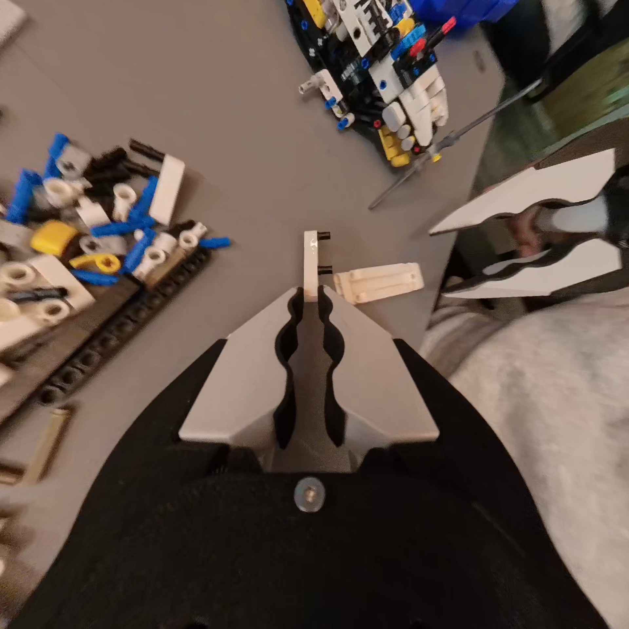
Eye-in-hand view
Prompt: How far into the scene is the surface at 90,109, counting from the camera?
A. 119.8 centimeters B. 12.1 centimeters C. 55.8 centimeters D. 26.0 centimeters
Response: B.

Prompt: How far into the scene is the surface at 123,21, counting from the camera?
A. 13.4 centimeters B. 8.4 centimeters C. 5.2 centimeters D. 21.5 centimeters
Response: A.

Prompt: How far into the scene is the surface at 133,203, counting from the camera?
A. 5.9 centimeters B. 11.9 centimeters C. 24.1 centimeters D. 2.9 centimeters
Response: B.

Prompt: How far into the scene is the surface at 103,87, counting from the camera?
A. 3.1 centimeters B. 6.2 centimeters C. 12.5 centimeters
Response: C.

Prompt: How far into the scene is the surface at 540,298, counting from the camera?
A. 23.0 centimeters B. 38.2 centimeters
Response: B.

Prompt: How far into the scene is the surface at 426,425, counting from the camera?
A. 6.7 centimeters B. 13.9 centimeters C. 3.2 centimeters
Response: A.

